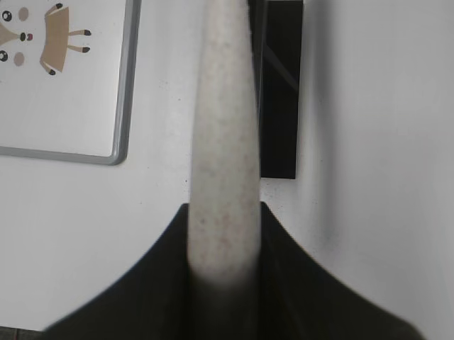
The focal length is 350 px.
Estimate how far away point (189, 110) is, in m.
0.324
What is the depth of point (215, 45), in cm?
8.7
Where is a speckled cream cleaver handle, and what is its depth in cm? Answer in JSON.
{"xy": [224, 209], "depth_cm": 8.3}
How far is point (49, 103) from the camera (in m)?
0.333
